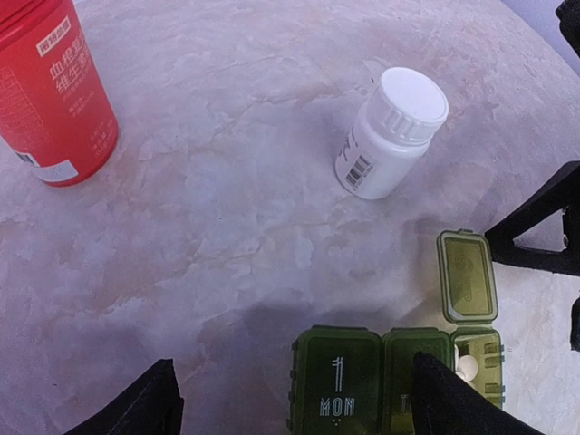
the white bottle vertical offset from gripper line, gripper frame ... up by 69 millimeters
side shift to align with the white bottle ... right by 36 millimeters
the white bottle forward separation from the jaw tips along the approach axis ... 48 millimeters
